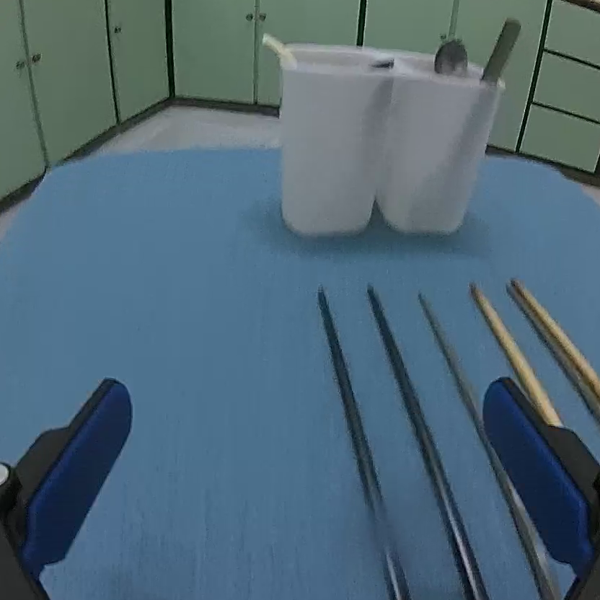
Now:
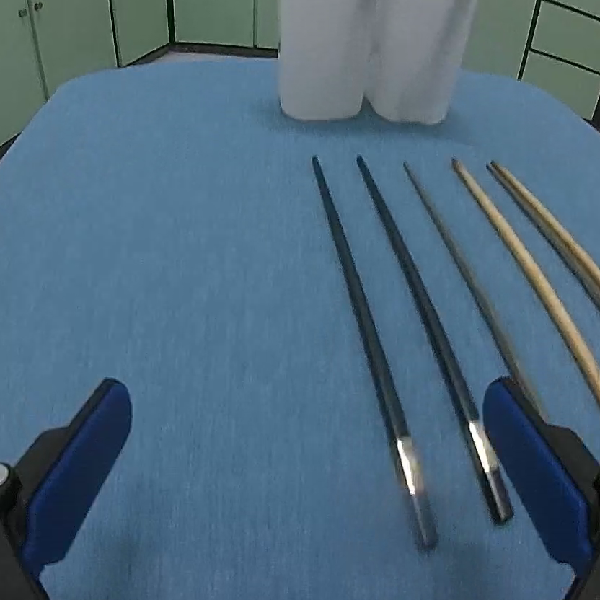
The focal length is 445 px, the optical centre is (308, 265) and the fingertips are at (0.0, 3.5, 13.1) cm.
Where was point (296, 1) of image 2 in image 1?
[302, 104]
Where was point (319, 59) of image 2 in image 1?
[326, 167]
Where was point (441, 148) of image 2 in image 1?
[458, 266]
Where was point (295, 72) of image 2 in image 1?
[300, 182]
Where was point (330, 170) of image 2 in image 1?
[338, 308]
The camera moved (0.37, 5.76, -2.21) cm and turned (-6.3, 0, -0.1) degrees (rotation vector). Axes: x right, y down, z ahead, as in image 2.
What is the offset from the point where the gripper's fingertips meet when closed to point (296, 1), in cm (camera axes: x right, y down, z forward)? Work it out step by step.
Match in image 1: (302, 104)
Lens distortion: too large to triangulate
Depth ≈ 27.1 cm
Right of the camera ≈ -0.9 cm
Down from the camera ≈ -18.5 cm
From the fingertips = (right, down, depth) - fingertips = (-0.9, -18.5, 27.1) - (0.0, 3.5, 13.1) = (-0.9, -22.0, 14.0) cm
Is that point where the fingertips would close? no
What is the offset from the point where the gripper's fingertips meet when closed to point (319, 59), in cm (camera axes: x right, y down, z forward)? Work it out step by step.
Match in image 1: (326, 167)
Lens distortion: too large to triangulate
Depth ≈ 30.3 cm
Right of the camera ≈ 0.8 cm
Down from the camera ≈ -15.2 cm
From the fingertips = (right, down, depth) - fingertips = (0.8, -15.2, 30.3) - (0.0, 3.5, 13.1) = (0.8, -18.7, 17.2) cm
Is that point where the fingertips would close? no
